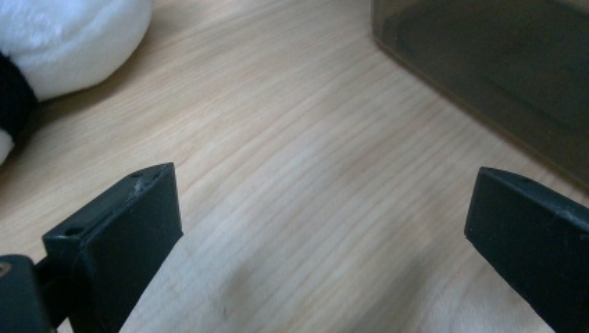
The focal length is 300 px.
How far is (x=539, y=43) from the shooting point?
15.3 cm

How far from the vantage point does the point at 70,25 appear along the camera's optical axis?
0.418 feet

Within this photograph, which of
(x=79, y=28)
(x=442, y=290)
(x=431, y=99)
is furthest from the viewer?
(x=431, y=99)

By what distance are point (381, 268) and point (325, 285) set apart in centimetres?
2.2

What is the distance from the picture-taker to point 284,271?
11.7 cm

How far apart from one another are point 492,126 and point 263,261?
0.127 meters

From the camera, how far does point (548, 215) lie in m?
0.065

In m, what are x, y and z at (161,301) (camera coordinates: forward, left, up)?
(0.114, 0.050, -0.052)

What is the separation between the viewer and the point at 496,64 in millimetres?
158

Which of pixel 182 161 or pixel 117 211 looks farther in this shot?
pixel 182 161

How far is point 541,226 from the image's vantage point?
0.067 m

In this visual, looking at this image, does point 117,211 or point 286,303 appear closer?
point 117,211

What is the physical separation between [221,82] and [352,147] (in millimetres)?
85

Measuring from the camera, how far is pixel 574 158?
12.9cm

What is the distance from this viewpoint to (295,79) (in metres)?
0.171

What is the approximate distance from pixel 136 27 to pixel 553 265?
192 millimetres

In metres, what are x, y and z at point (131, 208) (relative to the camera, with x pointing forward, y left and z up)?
(0.067, 0.036, -0.010)

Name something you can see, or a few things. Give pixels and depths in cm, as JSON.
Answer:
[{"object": "box", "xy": [502, 77], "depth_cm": 15.5}]
